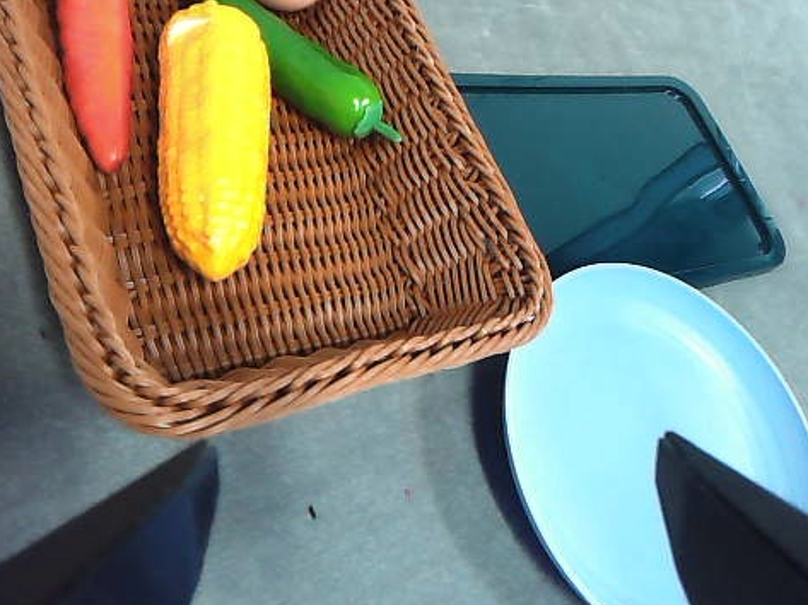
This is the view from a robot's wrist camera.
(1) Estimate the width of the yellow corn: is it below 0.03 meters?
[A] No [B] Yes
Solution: A
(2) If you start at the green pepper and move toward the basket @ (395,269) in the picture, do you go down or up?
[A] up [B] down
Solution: B
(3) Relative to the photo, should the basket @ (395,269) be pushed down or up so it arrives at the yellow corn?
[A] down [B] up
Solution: B
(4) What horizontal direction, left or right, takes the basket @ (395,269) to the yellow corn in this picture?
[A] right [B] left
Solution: B
